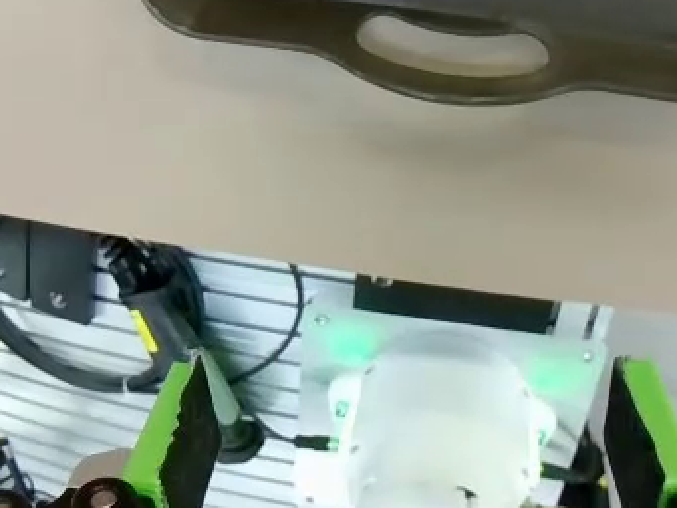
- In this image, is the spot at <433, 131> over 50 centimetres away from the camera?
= No
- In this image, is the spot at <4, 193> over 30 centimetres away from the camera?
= Yes
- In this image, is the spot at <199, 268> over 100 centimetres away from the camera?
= No
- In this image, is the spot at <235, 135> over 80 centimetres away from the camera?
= No
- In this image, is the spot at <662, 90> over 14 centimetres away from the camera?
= Yes
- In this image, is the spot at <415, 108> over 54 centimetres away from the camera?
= No
